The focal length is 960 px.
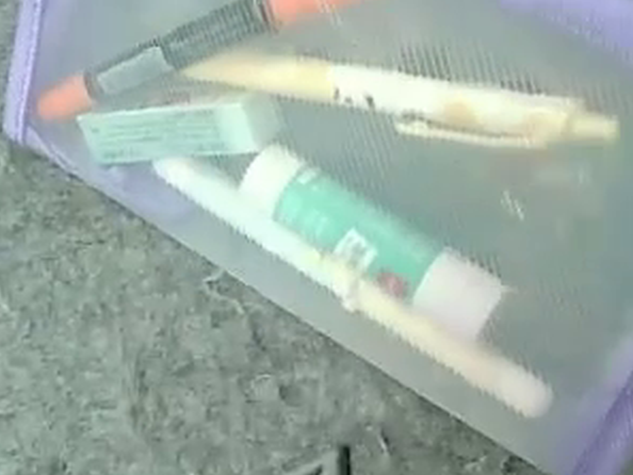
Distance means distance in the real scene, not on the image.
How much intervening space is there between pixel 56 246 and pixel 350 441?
0.110 metres

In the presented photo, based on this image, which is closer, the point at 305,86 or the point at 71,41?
the point at 305,86

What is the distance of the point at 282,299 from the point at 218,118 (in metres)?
0.060

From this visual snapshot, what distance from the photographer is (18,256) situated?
1.023 ft

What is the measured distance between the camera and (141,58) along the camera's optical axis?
29.4cm

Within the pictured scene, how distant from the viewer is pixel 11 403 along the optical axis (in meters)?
0.299

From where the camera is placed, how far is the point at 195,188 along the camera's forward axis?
304mm

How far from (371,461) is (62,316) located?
0.346 feet

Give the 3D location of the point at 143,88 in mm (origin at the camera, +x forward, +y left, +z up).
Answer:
(298, 50, 44)

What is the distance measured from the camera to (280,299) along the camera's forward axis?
12.20 inches

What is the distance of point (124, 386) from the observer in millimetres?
301

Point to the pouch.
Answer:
[391,171]

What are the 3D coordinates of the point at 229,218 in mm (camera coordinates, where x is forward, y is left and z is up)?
(303, 27, 6)

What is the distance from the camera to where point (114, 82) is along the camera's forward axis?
0.990ft

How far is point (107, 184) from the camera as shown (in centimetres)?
31.8

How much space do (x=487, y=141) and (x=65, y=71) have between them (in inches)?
5.37
